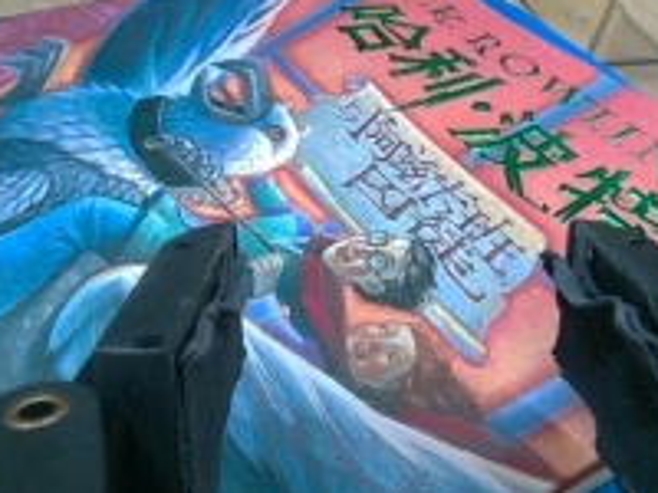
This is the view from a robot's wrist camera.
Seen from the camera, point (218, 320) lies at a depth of 8 cm.
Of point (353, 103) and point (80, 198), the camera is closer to point (80, 198).
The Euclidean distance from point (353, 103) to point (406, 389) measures 8 cm.
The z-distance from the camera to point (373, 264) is 14 cm.
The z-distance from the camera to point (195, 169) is 16 cm.
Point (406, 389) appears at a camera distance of 13 cm.
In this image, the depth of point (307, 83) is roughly 18 cm.
